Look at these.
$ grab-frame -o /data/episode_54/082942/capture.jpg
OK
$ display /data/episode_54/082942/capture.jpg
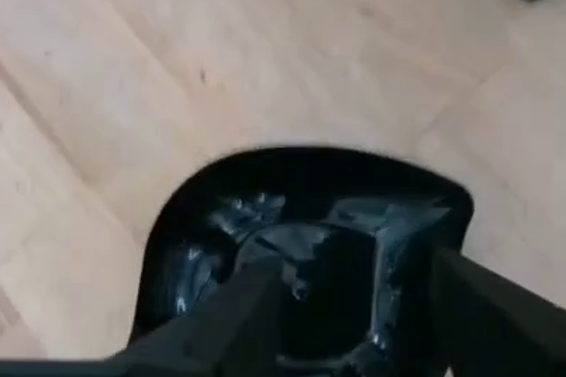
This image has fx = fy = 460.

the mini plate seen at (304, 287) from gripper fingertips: 1.5 inches
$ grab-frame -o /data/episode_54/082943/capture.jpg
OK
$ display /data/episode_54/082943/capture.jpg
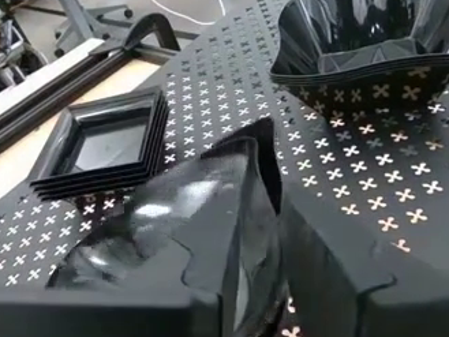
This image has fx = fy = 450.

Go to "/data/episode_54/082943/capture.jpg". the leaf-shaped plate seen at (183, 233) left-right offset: left by 0.6 inches
